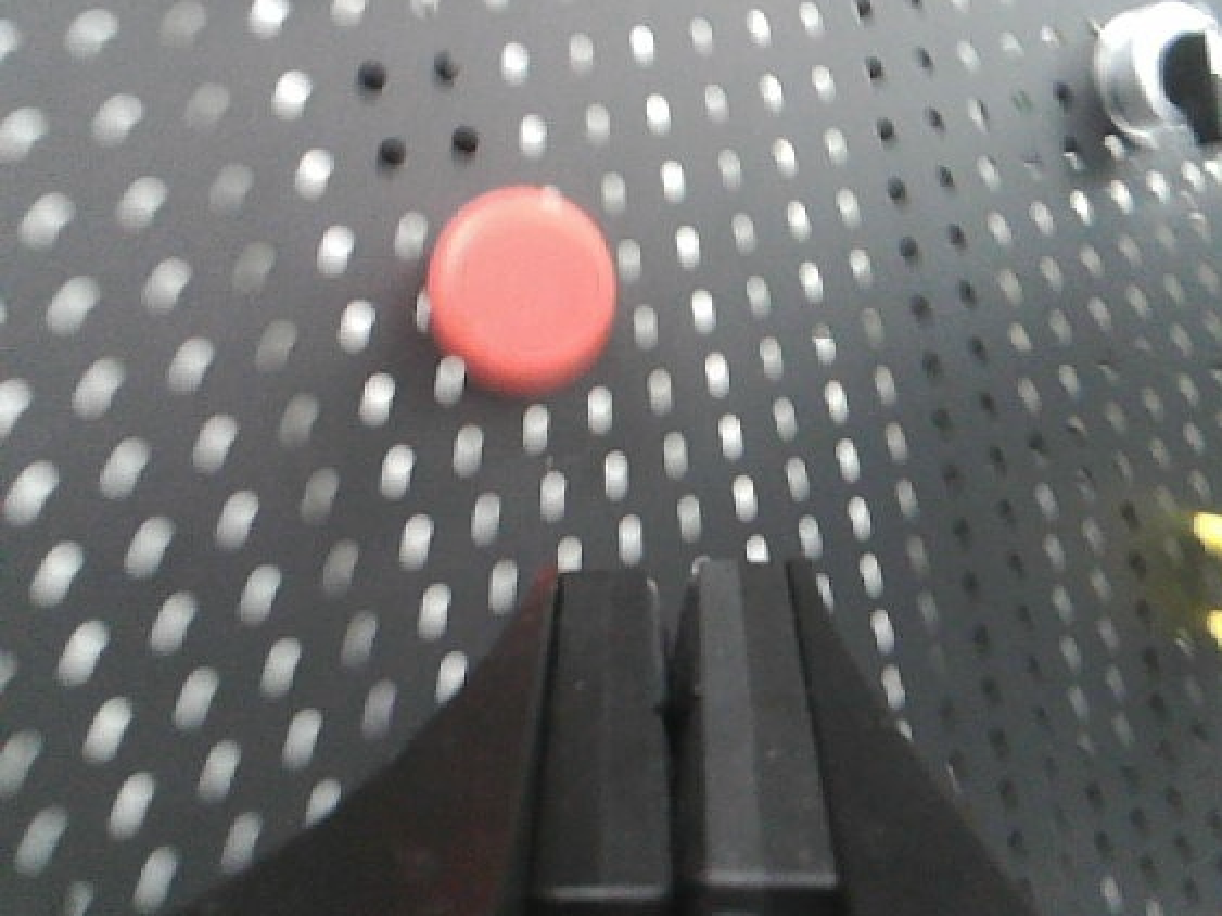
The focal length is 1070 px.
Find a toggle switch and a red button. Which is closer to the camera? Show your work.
Toggle switch: pixel (1164, 79), depth ≈ 30.9 cm
Red button: pixel (522, 291), depth ≈ 22.4 cm
Compare the depths: 22.4 < 30.9
Answer: red button
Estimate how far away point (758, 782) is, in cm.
8.0
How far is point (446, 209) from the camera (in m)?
0.234
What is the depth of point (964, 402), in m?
0.303
